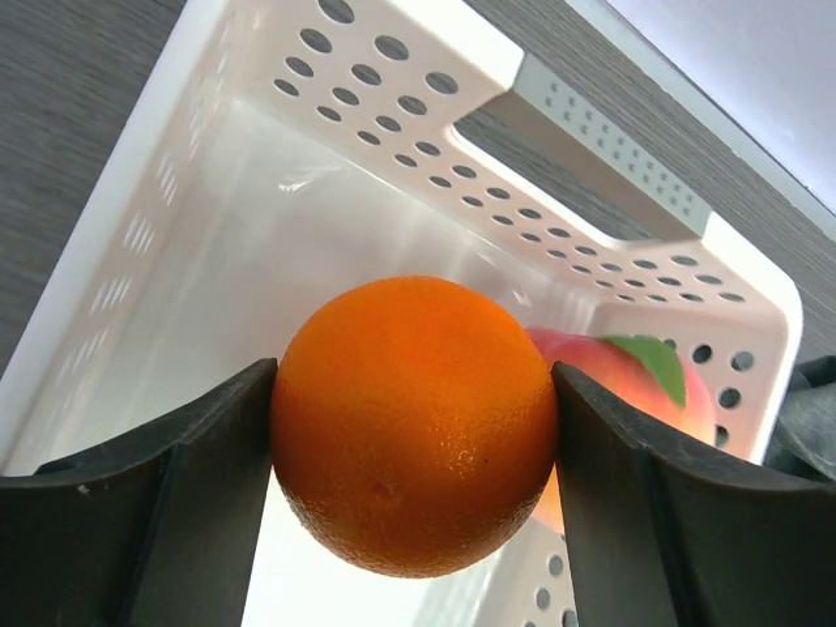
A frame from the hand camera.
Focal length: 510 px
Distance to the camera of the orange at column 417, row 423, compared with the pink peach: closer.
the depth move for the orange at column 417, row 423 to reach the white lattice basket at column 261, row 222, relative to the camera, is farther
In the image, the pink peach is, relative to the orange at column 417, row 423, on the right.
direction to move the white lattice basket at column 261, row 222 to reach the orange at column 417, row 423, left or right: right
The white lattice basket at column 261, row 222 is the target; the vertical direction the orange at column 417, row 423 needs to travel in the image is up.
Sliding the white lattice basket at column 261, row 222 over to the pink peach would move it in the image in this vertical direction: down.
